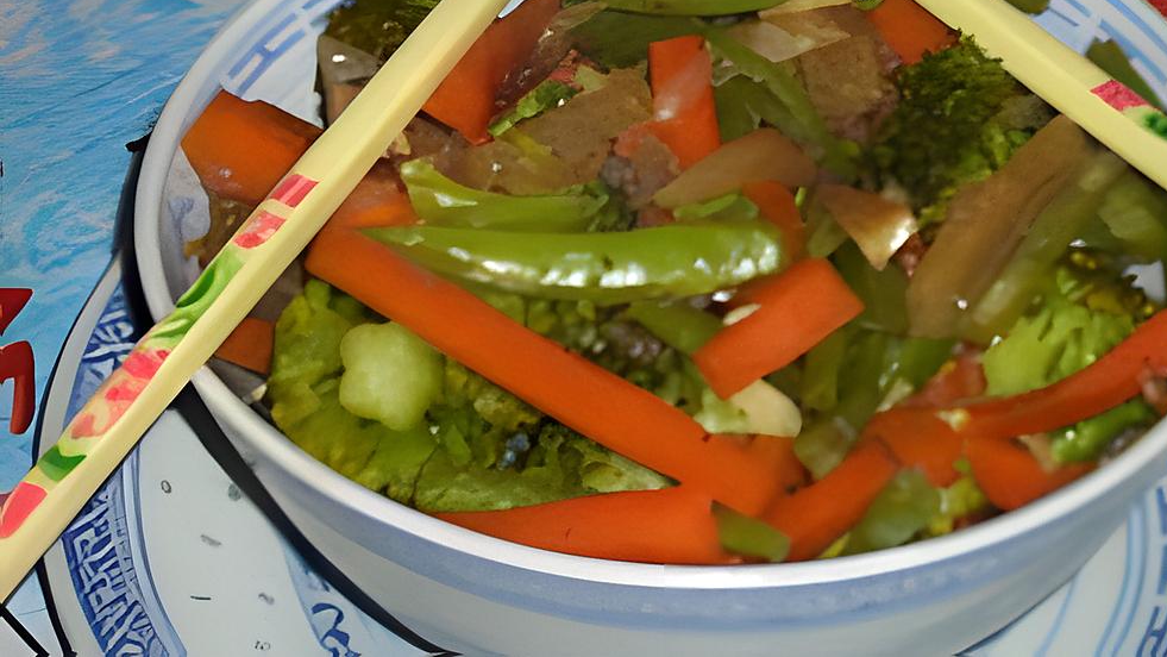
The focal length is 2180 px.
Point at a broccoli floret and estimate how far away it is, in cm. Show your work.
Pixel: (949, 126)
Edge pixels: (902, 191), (995, 58)
Size in pixels = √((995 - 902)² + (191 - 58)²) = 162 px
Actual size ≈ 2.3 cm
Distance from the camera = focal length × actual size / size in pixels = 2180 × 2.3 / 162 = 31.0 cm
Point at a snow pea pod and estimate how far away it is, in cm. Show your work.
Pixel: (595, 261)
Edge pixels: (370, 235), (784, 261)
Size in pixels = √((784 - 370)² + (261 - 235)²) = 415 px
Actual size ≈ 5.6 cm
Distance from the camera = focal length × actual size / size in pixels = 2180 × 5.6 / 415 = 29.4 cm
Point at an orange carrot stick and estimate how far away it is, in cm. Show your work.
Pixel: (543, 369)
Edge pixels: (315, 241), (770, 498)
Size in pixels = √((770 - 315)² + (498 - 241)²) = 523 px
Actual size ≈ 6.8 cm
Distance from the camera = focal length × actual size / size in pixels = 2180 × 6.8 / 523 = 28.3 cm
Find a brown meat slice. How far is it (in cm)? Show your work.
Pixel: (591, 121)
Edge pixels: (550, 149), (648, 85)
Size in pixels = √((648 - 550)² + (149 - 85)²) = 117 px
Actual size ≈ 1.7 cm
Distance from the camera = focal length × actual size / size in pixels = 2180 × 1.7 / 117 = 31.7 cm
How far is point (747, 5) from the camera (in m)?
0.339
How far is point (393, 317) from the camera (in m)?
0.287
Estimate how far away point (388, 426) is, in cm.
28.6
